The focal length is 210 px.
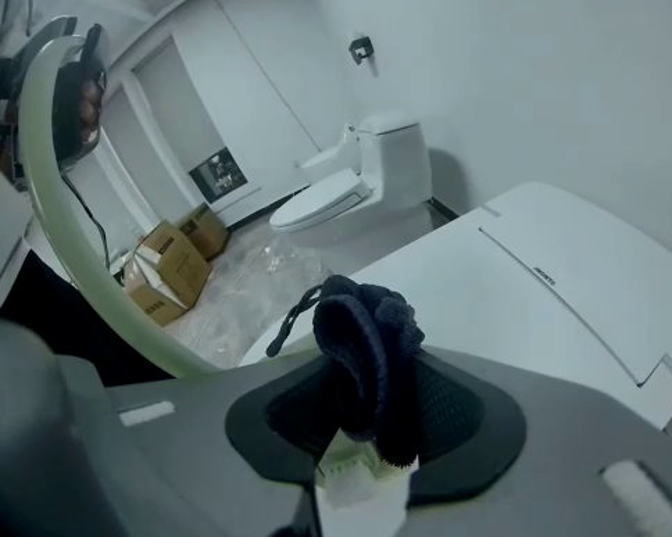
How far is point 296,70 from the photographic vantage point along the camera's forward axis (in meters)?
1.640

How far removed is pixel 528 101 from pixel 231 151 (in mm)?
2746

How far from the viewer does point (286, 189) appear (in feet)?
8.191

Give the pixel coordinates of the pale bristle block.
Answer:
(346, 472)

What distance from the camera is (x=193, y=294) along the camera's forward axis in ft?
5.984

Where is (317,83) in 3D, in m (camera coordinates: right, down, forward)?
(-0.285, -1.906, 1.732)

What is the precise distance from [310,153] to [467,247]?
239.1 cm

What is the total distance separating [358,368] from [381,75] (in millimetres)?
1461

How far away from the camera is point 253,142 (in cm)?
212.7

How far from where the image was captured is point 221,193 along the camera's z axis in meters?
2.556

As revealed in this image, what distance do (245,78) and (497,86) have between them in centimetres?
250.2

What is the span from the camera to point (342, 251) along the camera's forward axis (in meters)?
0.976

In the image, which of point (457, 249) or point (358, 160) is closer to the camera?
point (457, 249)

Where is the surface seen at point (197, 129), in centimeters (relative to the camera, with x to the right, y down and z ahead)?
(-172.7, -156.0, 203.3)

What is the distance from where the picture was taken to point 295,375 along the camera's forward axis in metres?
0.079

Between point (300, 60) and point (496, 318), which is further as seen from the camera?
point (300, 60)

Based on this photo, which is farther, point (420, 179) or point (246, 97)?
point (246, 97)

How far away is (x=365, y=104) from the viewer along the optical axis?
4.792 feet

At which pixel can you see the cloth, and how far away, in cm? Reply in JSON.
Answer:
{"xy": [367, 372], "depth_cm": 8.8}
